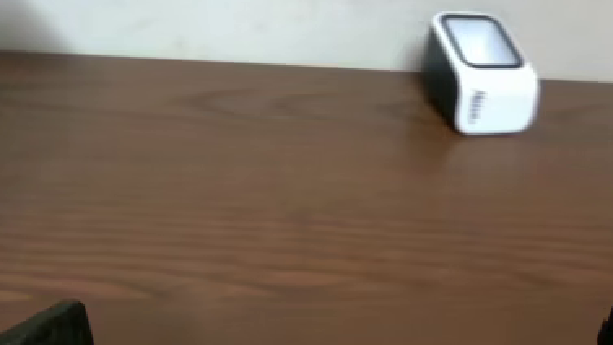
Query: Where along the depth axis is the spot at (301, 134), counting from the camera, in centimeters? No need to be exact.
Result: 49 cm.
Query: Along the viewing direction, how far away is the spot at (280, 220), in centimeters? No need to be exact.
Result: 39 cm.
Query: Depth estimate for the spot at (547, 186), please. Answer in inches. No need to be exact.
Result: 18 in.
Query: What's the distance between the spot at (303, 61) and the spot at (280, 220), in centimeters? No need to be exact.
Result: 28 cm.
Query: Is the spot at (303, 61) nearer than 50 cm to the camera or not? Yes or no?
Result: No.
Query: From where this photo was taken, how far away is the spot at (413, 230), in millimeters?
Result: 390 mm.
